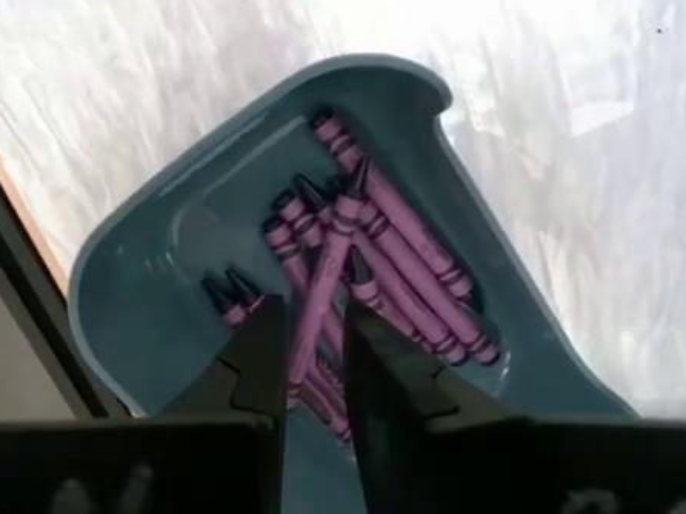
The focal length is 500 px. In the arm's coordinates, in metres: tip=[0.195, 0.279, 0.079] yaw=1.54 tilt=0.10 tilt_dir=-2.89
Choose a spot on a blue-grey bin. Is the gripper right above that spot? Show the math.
Blue-grey bin: pixel (149, 270)
Spot straight below the gripper: (308, 250)
Gap right in the image ≈ -0.053 m
Gap up in the image ≈ -0.007 m
Image right, in the arm's axes = (cos(yaw), sin(yaw)) = (cos(1.54), sin(1.54)) = (0.031, 1.000)
Image up, in the arm's axes = (-sin(yaw), cos(yaw)) = (-1.000, 0.031)
Move = gap right × image right + gap up × image up = -0.053 × (0.031, 1.000) + (-0.007) × (-1.000, 0.031) = (0.005, -0.053) m
Goal = tip + move = (0.195, 0.279) + (0.005, -0.053) = (0.200, 0.226) m
Distance to move = √(0.005² + (-0.053)²) = 0.053 m
Lined up (within 0.02 m)? 0.053 ≥ 0.02, so no
